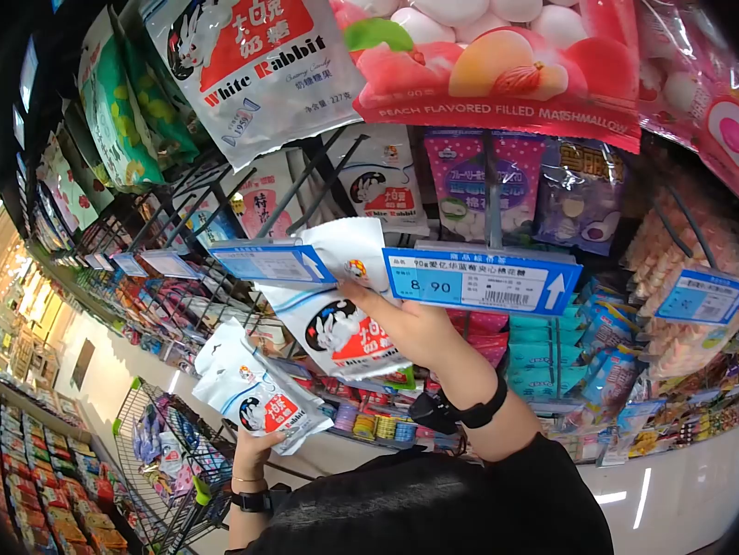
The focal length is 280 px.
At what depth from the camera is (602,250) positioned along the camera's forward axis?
1.128 ft

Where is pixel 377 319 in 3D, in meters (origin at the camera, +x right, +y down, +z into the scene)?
(0.007, 0.034, 0.229)

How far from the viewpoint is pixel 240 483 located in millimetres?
336

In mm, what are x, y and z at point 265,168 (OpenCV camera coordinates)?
(-142, -151, 353)

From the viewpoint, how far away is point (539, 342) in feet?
1.30

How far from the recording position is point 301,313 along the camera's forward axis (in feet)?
0.78

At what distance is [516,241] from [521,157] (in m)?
0.13

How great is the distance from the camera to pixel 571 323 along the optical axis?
40.0 centimetres

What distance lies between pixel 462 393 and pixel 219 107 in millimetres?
318

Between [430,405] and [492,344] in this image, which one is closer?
[430,405]

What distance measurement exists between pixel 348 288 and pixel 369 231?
0.171 ft

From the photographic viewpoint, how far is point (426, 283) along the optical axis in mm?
151

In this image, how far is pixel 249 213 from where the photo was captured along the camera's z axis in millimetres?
401

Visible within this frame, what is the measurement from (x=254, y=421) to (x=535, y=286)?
39.4cm

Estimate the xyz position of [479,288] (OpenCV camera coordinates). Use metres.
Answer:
(0.057, 0.005, 0.140)

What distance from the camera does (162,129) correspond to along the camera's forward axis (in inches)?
6.93

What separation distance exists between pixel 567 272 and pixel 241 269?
0.21 meters

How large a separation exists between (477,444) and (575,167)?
1.255ft

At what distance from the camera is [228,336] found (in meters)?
0.36
